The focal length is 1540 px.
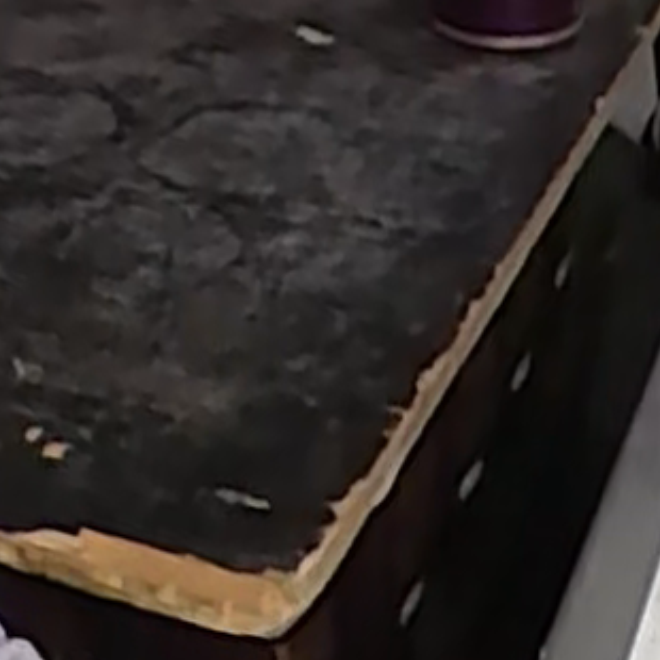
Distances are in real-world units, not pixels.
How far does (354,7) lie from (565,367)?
26.9 centimetres

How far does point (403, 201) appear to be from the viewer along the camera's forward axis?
63.4 cm

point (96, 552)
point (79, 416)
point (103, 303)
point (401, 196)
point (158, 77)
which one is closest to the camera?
point (96, 552)

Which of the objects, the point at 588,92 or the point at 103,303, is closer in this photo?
the point at 103,303

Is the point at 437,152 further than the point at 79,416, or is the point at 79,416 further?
the point at 437,152

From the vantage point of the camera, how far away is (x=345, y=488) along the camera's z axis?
0.482 metres

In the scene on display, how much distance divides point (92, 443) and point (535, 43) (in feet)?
1.114

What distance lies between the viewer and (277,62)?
2.464 ft

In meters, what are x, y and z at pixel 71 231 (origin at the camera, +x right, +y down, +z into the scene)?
(-0.103, -0.039, 0.610)

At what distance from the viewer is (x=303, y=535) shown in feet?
1.529

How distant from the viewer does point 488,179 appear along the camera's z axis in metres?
0.650

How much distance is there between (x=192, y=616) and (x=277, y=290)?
0.550 feet

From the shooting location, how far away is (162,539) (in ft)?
1.535

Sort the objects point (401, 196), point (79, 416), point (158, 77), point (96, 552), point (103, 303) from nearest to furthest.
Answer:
point (96, 552), point (79, 416), point (103, 303), point (401, 196), point (158, 77)

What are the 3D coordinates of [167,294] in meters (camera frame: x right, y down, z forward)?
(-0.062, -0.013, 0.581)

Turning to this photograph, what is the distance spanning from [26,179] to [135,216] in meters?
0.062

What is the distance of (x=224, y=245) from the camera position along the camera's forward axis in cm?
60.8

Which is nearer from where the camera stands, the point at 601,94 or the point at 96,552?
the point at 96,552

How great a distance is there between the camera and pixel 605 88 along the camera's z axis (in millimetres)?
705

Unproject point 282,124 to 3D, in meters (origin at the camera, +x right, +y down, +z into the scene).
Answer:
(-0.022, -0.094, 0.700)

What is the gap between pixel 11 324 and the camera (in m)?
0.564

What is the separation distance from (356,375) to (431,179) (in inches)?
5.59

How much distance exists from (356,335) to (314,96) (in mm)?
198
